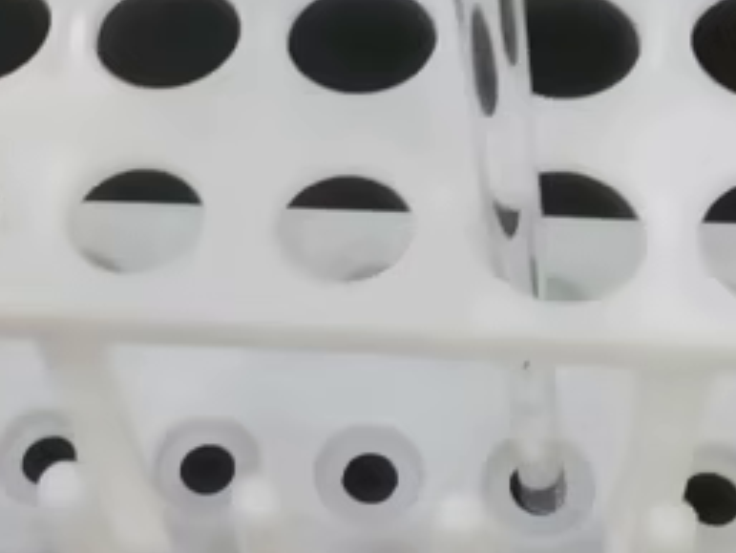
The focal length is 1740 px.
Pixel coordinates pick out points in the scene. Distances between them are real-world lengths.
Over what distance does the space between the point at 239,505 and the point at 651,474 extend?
0.057 m

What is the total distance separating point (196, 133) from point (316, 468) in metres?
0.086

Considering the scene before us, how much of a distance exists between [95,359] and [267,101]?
43 millimetres

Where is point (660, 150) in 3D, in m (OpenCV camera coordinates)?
(0.039, -0.017, 0.236)

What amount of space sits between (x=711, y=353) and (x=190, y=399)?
4.65 inches

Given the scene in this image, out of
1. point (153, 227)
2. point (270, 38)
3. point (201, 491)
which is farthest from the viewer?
point (153, 227)

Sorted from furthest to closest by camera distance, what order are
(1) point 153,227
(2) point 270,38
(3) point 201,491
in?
(1) point 153,227
(3) point 201,491
(2) point 270,38

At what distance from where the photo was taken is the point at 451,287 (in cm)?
22.6

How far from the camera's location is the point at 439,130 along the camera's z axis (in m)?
0.239

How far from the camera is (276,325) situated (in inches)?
8.84

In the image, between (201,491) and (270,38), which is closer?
(270,38)

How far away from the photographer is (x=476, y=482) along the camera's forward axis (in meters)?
0.304

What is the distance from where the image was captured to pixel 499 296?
225mm

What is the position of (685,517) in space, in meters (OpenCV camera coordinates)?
(0.040, 0.030, 0.229)

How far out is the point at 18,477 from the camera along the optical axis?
0.308m

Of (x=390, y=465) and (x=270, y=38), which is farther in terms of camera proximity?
(x=390, y=465)

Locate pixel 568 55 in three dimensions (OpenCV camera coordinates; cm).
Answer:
(4.0, -4.4, 35.1)

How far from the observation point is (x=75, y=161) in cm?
23.9

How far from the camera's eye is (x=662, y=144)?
0.236 m

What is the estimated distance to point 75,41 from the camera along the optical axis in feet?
0.821

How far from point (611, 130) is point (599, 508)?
0.279ft

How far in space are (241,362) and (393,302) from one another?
9.4cm
